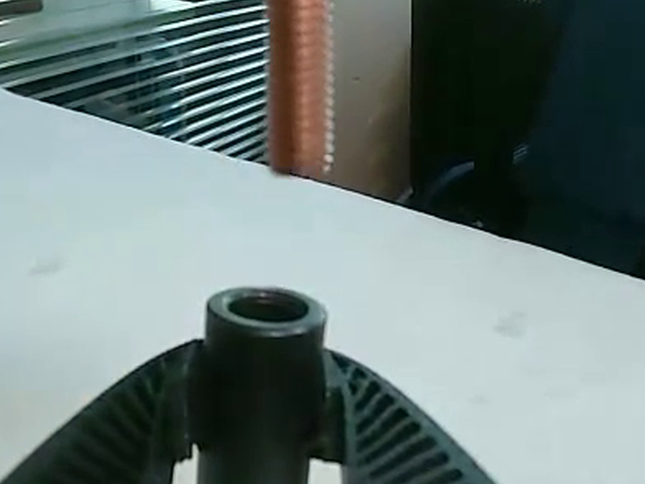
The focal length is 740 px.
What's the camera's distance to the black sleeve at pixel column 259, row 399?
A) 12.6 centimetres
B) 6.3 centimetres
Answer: A
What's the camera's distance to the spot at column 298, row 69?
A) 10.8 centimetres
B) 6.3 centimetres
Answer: A
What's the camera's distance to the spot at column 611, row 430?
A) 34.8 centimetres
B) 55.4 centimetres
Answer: A
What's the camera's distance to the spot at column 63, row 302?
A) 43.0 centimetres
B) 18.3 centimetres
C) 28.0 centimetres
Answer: A
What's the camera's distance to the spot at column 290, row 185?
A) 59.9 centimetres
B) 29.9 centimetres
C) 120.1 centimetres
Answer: A
